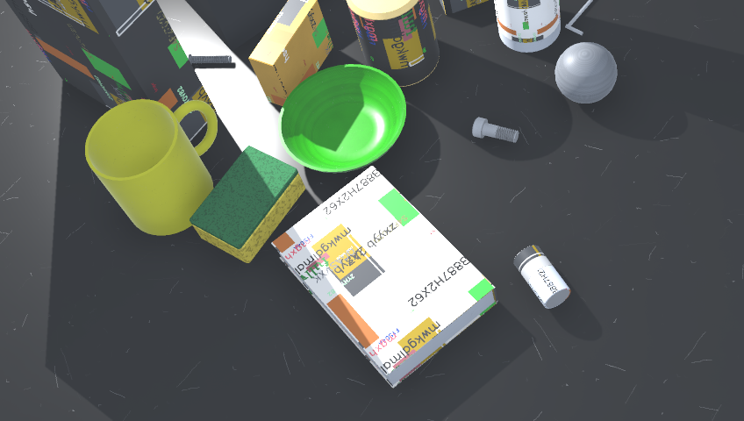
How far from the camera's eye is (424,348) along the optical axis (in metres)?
0.894

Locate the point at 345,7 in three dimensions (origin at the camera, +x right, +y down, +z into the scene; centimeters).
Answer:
(-2.8, -21.5, 113.2)

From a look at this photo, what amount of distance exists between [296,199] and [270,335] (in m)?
0.138

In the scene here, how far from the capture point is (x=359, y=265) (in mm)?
935

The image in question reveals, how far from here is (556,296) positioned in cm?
89.6

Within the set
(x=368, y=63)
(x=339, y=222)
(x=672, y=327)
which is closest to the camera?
(x=672, y=327)

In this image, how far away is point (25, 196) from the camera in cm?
108.6

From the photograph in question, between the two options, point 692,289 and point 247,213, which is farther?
point 247,213

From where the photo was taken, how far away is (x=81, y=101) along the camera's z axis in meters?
1.137

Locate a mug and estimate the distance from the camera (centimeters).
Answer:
[139,149], 104.2 centimeters

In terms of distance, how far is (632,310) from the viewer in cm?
89.6

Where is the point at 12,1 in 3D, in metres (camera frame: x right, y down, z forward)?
(-0.348, -0.203, 1.035)

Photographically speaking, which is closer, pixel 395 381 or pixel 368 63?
pixel 395 381

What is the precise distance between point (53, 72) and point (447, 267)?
521mm

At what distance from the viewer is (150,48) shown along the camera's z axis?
97.0cm

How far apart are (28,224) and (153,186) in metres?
0.186

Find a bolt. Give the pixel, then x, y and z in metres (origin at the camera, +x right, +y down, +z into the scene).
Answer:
(209,59), at (-0.170, -0.159, 1.120)

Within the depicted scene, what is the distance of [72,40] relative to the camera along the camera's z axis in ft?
3.312

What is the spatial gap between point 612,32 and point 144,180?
0.472 m
